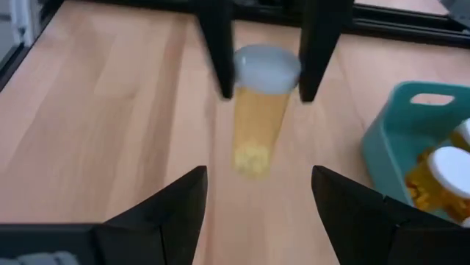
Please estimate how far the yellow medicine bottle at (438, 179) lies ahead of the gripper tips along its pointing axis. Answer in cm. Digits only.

7.4

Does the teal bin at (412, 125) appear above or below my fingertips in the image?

above

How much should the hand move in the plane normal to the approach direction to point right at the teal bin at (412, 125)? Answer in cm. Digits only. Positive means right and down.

+20.2, +3.5

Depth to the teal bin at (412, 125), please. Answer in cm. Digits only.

28.5

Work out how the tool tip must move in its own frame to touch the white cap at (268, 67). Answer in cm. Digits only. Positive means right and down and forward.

+0.1, -4.8, -1.0

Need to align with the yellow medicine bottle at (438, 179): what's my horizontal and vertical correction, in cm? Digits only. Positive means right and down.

+15.8, +4.9

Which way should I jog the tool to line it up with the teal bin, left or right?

right

